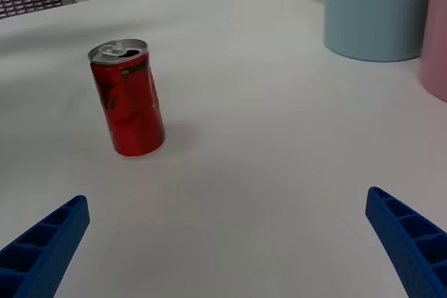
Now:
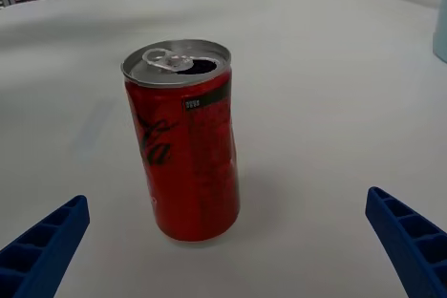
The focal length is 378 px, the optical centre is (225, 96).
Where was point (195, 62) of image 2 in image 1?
[128, 51]
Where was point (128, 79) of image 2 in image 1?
[91, 61]
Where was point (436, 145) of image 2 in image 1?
[298, 101]
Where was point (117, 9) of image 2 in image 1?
[92, 19]
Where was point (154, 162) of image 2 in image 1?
[108, 107]
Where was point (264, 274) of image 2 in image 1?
[174, 169]
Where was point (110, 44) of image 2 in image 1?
[86, 47]
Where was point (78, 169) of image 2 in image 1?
[66, 127]
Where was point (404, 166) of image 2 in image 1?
[273, 113]
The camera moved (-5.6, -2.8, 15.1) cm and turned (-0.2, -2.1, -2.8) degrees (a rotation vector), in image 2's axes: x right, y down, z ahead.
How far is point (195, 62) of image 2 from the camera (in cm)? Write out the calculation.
Match in image 1: (128, 51)
Lens distortion: small
With the camera's turn undone = (128, 51) rotated by (0.2, 2.1, 2.8) degrees = (145, 46)
Shift in x = 145 - 195 = -50 px
Pixels from centre = 145 - 225 = -80 px
Depth = (focal length · move right - pixels from centre · move ahead) / shift = (378 · (-5.6) - (-80) · 15.1) / (-50) = (-2116.8 - (-1208)) / (-50) = -908.8 / (-50) = 18.2 cm
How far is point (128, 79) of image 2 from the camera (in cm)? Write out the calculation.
Match in image 1: (91, 61)
Lens distortion: small
With the camera's turn undone = (91, 61) rotated by (0.2, 2.1, 2.8) degrees = (108, 54)
Shift in y = 54 - 79 = -25 px
Pixels from centre = 54 - 96 = -42 px
Depth = (focal length · move down - pixels from centre · move ahead) / shift = (378 · (-2.8) - (-42) · 15.1) / (-25) = (-1058.4 - (-634.2)) / (-25) = -424.2 / (-25) = 17.0 cm
